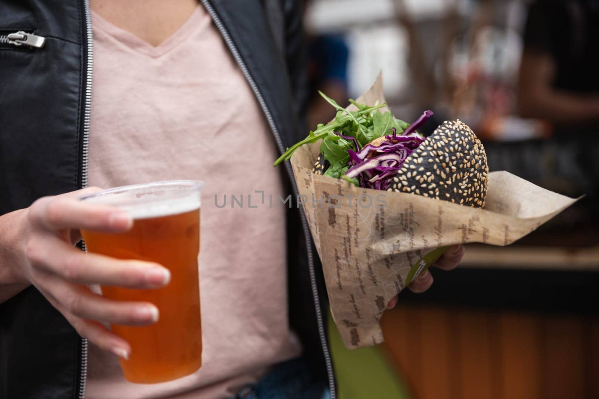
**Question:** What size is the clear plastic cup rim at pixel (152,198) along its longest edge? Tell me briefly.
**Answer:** Looks like 0.080 m.

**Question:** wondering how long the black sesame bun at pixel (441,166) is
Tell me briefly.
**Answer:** 0.137 m end to end.

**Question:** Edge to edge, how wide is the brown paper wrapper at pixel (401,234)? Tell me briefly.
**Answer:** About 0.208 m across.

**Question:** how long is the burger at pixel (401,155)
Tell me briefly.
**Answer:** About 0.160 m.

